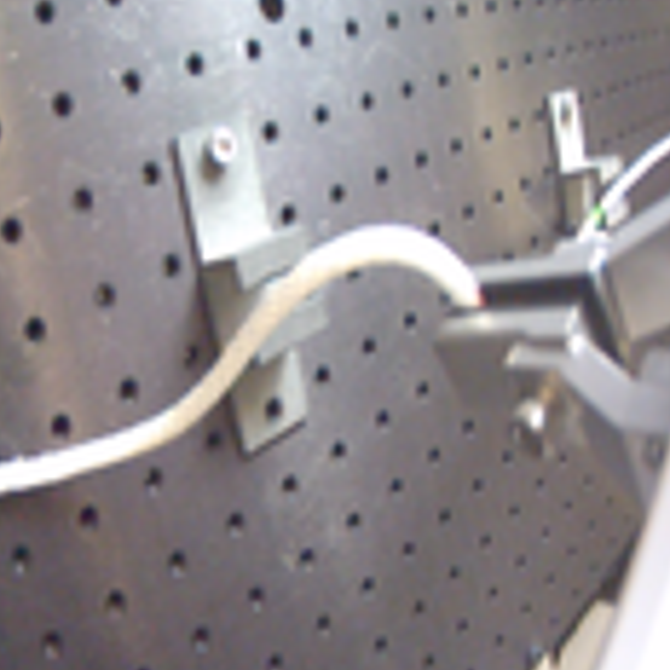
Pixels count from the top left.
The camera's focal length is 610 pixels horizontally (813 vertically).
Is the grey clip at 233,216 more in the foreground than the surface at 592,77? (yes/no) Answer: yes
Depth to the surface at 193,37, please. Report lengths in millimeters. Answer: The depth is 201 millimeters.
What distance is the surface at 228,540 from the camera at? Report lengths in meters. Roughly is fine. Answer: Its depth is about 0.21 meters.
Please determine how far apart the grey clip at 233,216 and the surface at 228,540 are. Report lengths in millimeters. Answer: I get 87 millimeters.
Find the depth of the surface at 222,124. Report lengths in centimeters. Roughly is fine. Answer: 21 centimeters.
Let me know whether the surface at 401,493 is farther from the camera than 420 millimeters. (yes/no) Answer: no
